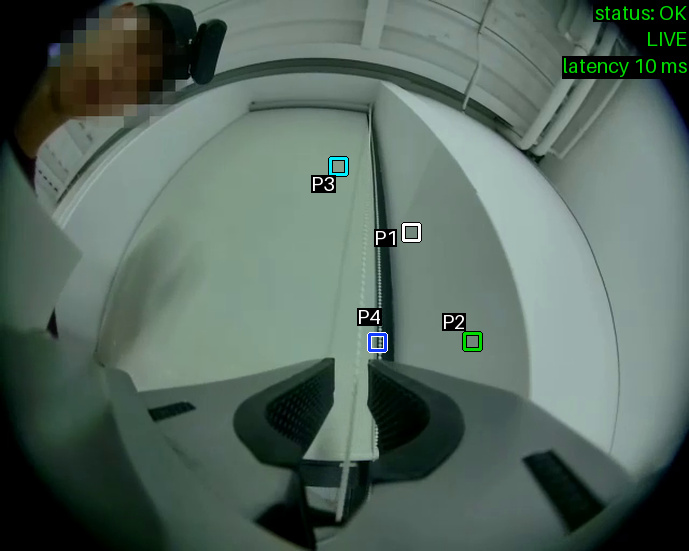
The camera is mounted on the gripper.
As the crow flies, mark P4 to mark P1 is 203 mm.
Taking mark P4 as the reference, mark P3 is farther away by 174 mm.
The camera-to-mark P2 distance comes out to 110 mm.
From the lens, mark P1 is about 251 mm away.
